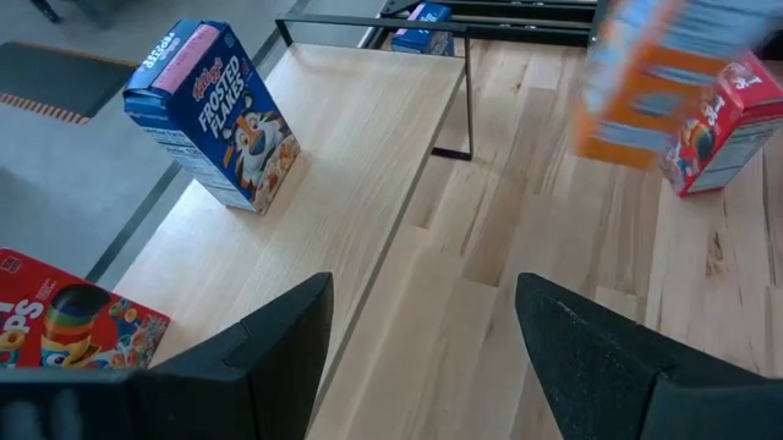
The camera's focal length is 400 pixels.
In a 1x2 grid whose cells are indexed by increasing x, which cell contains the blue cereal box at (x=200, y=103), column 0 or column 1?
column 0
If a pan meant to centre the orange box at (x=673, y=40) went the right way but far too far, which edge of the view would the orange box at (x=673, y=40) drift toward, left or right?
left
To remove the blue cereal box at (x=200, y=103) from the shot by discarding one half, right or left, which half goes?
left
